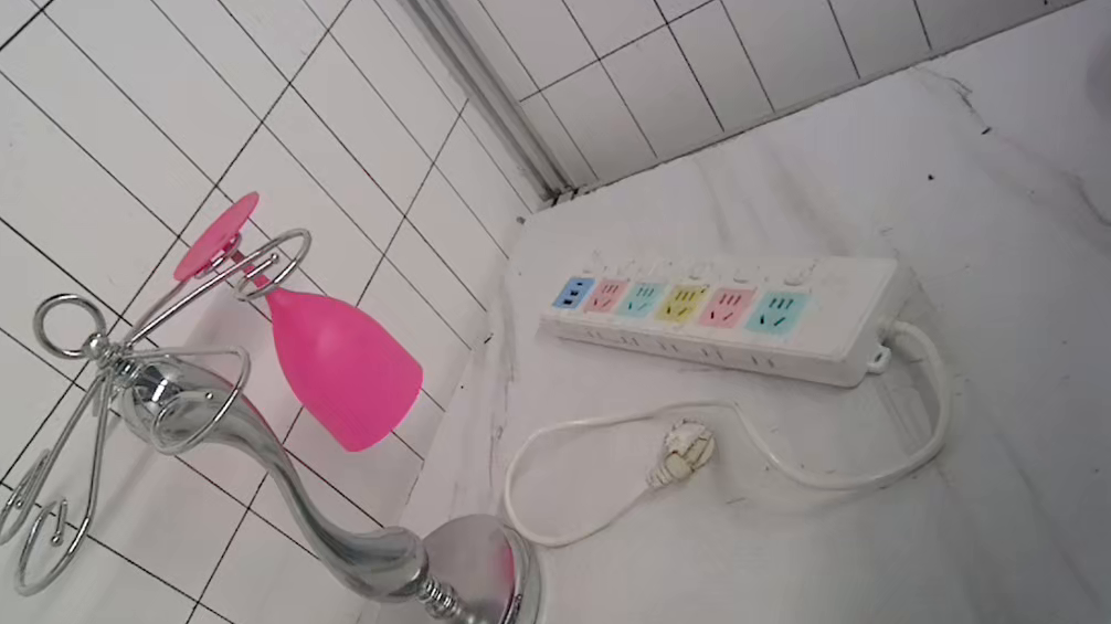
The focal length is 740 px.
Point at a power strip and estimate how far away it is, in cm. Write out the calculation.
Location: (758, 314)
Edges: (723, 366), (725, 258)
Apparent span = √((725 - 723)² + (366 - 258)²) = 108 px
Physical span ≈ 7.9 cm
Distance from the camera = focal length × physical span / apparent span = 740 × 7.9 / 108 = 54.1 cm
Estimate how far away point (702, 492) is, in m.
0.485
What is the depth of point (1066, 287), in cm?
41.1
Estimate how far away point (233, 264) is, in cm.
45.9
